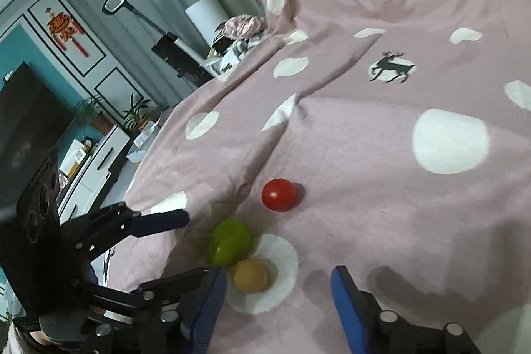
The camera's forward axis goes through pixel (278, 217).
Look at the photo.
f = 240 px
(1) Measured from the camera, what are the coordinates of the white cylinder along x right, y up, z backward? Please use millimeters.
Solution: [-344, 899, -780]
